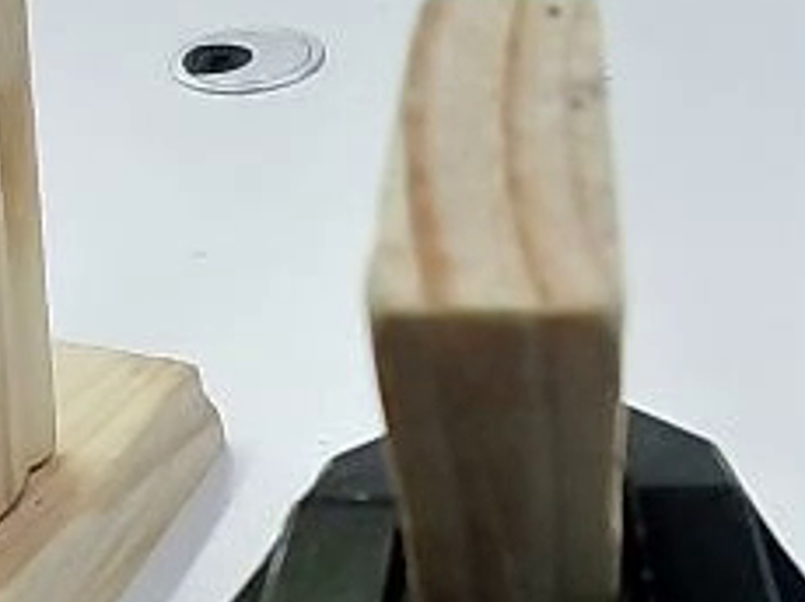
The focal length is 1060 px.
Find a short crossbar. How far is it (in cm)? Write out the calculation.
Location: (509, 194)
Edge pixels: (412, 579), (619, 574)
Size in pixels = sqrt((619 - 412)^2 + (579 - 574)^2) = 207 px
Actual size ≈ 1.3 cm
Depth = focal length * actual size / size in pixels = 1060 * 1.3 / 207 = 6.7 cm
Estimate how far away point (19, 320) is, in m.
0.195
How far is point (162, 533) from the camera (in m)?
0.242
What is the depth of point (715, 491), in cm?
7.5
